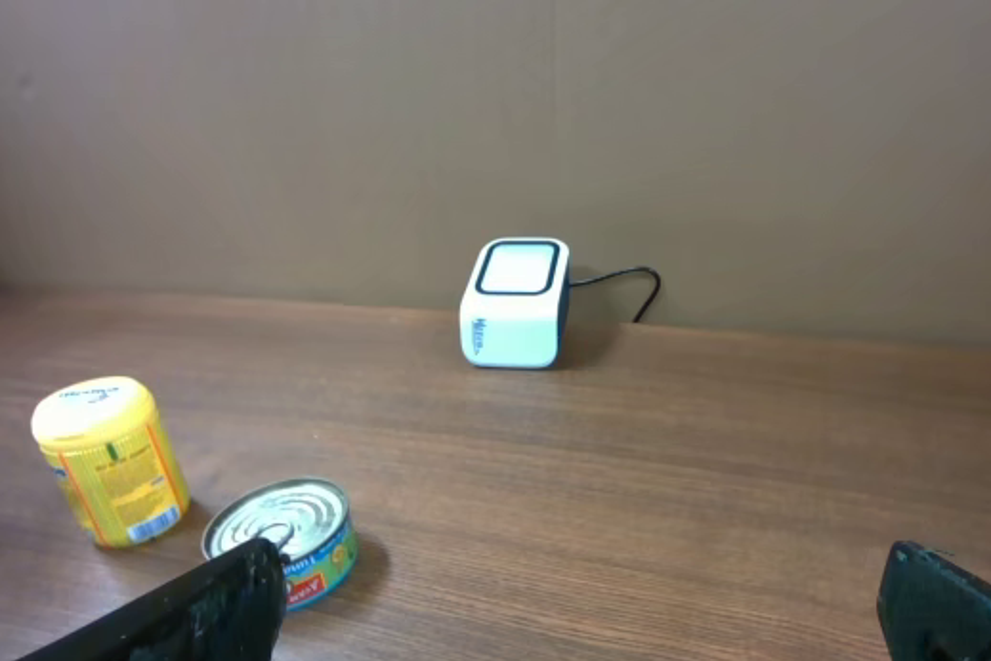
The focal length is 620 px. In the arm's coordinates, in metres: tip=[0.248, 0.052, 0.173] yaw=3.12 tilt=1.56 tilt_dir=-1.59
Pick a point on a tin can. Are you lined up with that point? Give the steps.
Tin can: at (98, 428)
Spot straight below the gripper: below the picture
Error right in the picture ~ -0.271 m
Error up in the picture ~ 0.209 m
Picture right, in the arm's axes = (cos(yaw), sin(yaw)) = (cos(3.12), sin(3.12)) = (-1.000, 0.022)
Picture up, in the arm's axes = (-sin(yaw), cos(yaw)) = (-0.022, -1.000)
Move = error right * picture right + error up * picture up = -0.271 * (-1.000, 0.022) + 0.209 * (-0.022, -1.000) = (0.266, -0.215) m
Target = tip + move = (0.248, 0.052) + (0.266, -0.215) = (0.514, -0.163) m
Length of the move = sqrt(0.266**2 + (-0.215)**2) = 0.342 m
Lined up (within 0.02 m)? 0.342 >= 0.02, so no
